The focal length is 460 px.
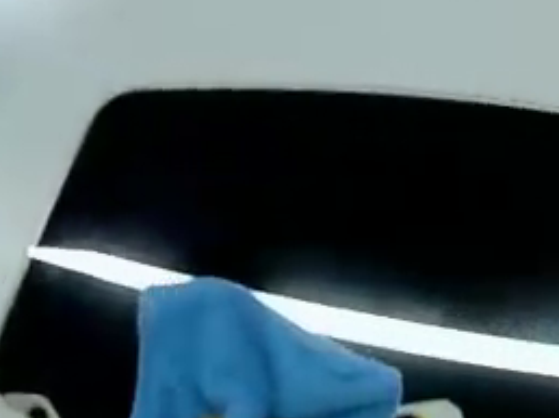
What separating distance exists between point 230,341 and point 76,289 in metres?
0.09

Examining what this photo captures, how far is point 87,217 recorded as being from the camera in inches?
7.27

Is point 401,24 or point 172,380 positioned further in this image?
point 401,24

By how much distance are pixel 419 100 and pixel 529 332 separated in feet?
0.31

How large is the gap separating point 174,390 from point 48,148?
16.7cm

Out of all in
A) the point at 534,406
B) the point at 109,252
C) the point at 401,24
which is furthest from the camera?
the point at 401,24

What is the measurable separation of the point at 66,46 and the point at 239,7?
0.13 metres

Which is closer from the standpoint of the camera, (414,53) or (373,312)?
(373,312)

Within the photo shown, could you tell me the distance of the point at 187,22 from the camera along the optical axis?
239mm

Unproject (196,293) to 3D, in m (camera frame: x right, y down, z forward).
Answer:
(-0.024, 0.024, 0.129)

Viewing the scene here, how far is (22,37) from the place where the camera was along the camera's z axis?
301 mm

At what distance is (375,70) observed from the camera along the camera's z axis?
186 millimetres

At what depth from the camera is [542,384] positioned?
11.0cm

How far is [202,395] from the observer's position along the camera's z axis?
10.8 centimetres

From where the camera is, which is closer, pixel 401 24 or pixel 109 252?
pixel 109 252

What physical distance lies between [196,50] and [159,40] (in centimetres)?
3.1

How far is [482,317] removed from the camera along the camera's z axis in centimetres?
12.5

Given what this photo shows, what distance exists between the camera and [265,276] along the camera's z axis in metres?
0.15

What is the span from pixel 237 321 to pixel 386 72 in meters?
0.12

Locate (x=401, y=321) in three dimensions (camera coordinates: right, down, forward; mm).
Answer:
(37, 33, 132)

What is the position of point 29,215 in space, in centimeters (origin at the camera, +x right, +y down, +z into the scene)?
(-12.4, 0.3, 20.3)

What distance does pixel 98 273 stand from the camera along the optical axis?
170mm

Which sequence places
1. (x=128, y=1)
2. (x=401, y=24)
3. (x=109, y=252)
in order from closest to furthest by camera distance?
1. (x=109, y=252)
2. (x=401, y=24)
3. (x=128, y=1)
